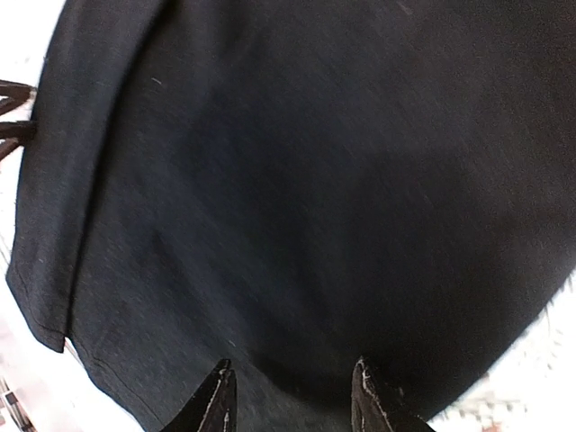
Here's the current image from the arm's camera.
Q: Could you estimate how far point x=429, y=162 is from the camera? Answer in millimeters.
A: 76 mm.
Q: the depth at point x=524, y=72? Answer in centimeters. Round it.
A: 6 cm.
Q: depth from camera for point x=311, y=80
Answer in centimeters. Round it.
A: 9 cm.
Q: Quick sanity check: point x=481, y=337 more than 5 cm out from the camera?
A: Yes.
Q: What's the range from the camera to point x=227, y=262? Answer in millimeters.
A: 105 mm.
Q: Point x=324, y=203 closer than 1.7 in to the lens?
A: No.
